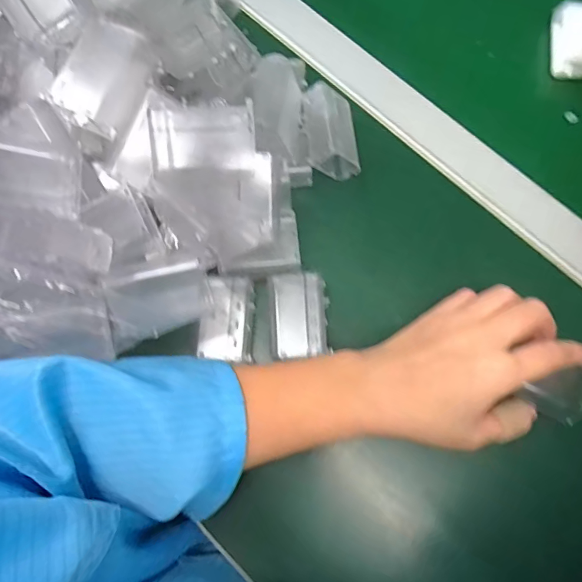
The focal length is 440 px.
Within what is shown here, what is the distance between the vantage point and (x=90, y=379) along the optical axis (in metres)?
0.227

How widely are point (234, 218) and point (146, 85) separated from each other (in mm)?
89

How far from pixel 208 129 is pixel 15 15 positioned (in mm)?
109

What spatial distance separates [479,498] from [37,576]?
319mm

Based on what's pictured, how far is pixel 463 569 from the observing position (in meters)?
0.331

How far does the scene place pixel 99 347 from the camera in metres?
0.253

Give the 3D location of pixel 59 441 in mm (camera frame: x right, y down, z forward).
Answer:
(-110, 72, 207)

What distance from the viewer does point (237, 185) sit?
0.271 meters

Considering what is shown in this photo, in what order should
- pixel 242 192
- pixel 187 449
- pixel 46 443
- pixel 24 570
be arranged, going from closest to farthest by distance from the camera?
1. pixel 24 570
2. pixel 46 443
3. pixel 187 449
4. pixel 242 192

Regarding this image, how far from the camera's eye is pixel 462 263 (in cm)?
33.3

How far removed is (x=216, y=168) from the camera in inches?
10.35

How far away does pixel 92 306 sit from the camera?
9.52 inches

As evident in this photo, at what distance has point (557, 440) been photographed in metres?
0.335

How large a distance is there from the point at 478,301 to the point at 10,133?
0.287 metres

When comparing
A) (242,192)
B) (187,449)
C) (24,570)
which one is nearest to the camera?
(24,570)

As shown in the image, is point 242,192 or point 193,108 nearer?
point 193,108

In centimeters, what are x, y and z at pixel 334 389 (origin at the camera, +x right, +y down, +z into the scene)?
(2.5, 5.7, 25.3)

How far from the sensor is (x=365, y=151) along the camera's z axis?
0.339 m

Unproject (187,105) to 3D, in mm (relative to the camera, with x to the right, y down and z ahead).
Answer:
(-56, -100, 241)

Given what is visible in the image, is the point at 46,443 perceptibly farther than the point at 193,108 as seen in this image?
No

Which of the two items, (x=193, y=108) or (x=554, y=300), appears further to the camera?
(x=554, y=300)

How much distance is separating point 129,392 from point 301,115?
221 millimetres
